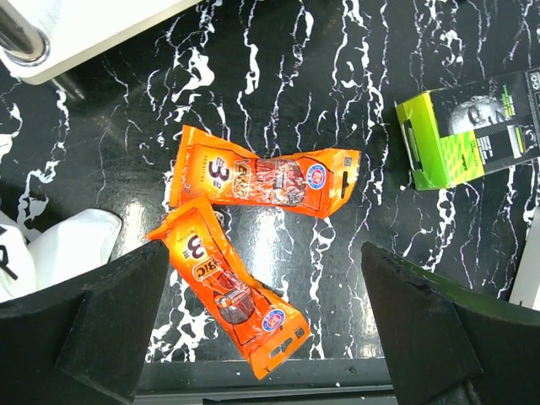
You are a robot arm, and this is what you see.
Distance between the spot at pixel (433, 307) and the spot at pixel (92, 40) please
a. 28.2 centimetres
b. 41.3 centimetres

a

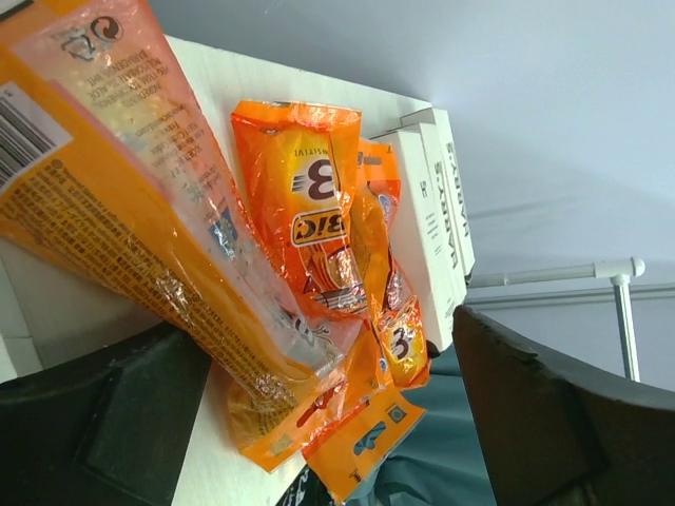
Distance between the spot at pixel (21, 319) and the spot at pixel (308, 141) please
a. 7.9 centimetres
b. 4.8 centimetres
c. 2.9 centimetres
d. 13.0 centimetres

d

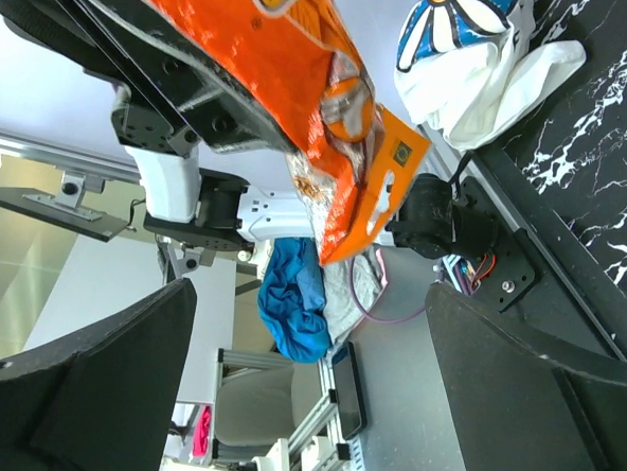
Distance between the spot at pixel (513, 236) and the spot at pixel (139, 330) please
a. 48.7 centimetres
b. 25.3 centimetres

a

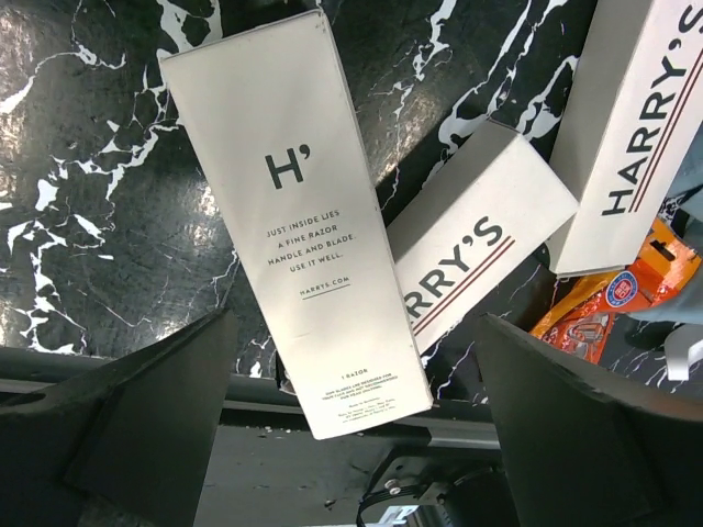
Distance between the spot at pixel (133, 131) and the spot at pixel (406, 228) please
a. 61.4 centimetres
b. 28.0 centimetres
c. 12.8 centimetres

c

